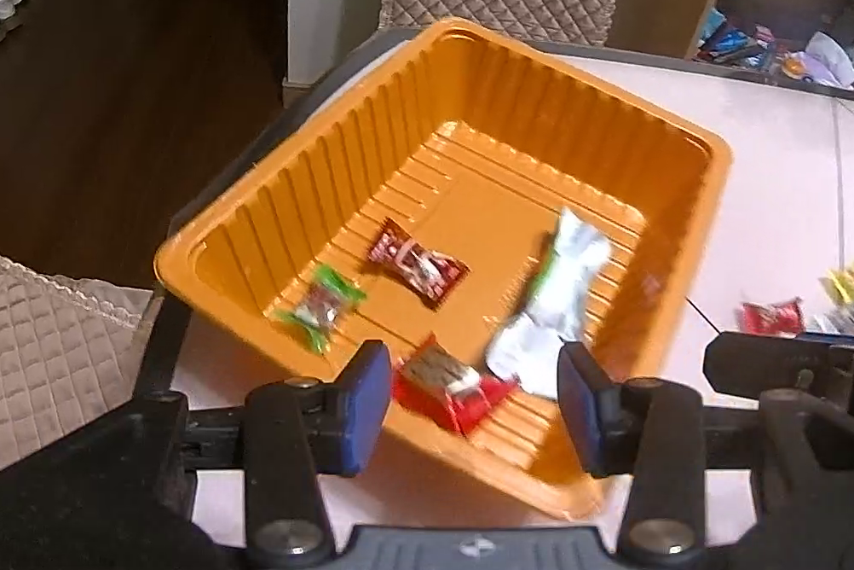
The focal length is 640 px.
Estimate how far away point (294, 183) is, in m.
0.318
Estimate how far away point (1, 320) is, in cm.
59.1
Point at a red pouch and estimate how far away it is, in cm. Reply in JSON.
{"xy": [433, 273], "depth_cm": 34.0}
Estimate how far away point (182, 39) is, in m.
1.706
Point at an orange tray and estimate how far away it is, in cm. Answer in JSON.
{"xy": [471, 135], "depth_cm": 44.5}
